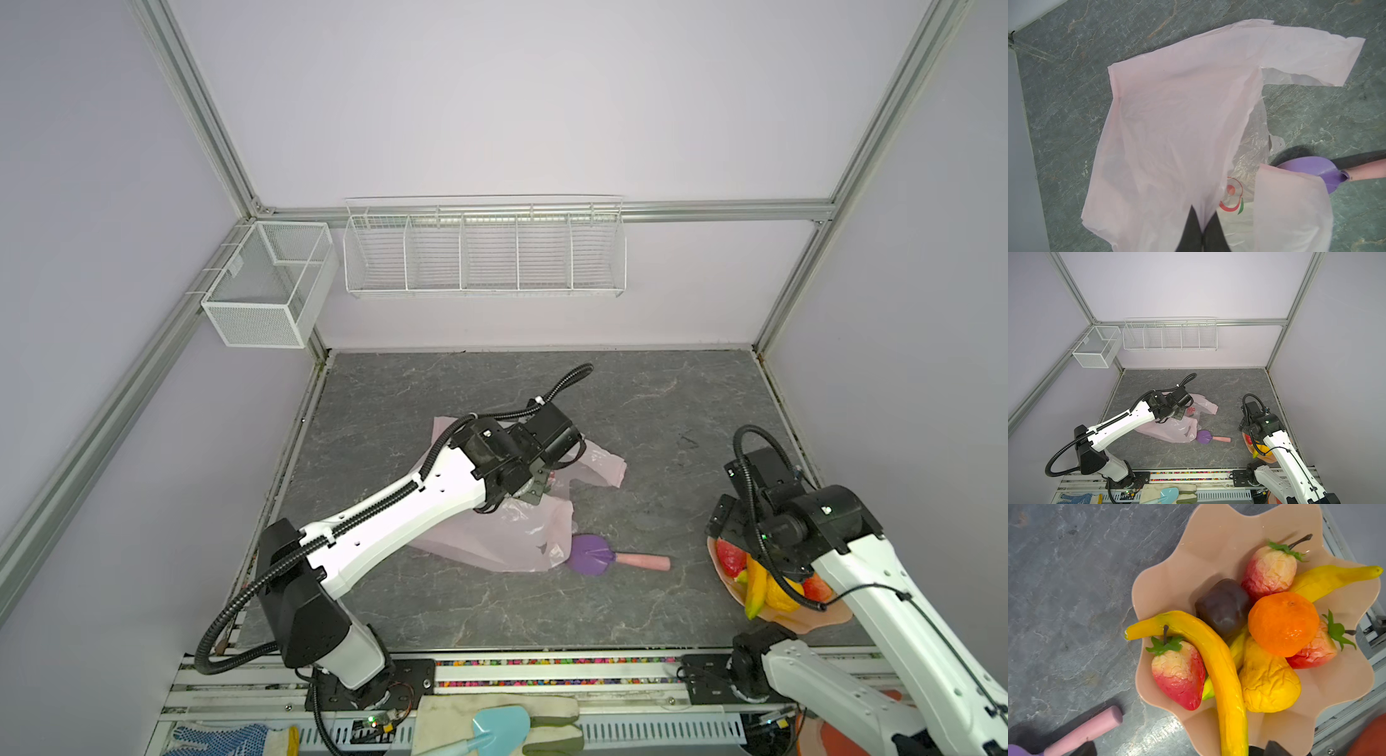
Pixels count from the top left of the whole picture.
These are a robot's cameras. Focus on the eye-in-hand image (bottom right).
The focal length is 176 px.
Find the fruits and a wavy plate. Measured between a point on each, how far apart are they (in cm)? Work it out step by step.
Fruits: pixel (1282, 624), depth ~ 15.8 cm
Wavy plate: pixel (1198, 554), depth ~ 19.6 cm
Gap in the image plane ~ 10.6 cm
Depth gap = 19.6 - 15.8 = 3.8 cm
Distance = sqrt(gap in the image plane**2 + depth gap**2) = sqrt(10.6**2 + 3.8**2) = 11.3 cm
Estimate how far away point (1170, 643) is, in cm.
17.9
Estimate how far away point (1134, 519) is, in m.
0.234
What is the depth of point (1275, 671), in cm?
17.3
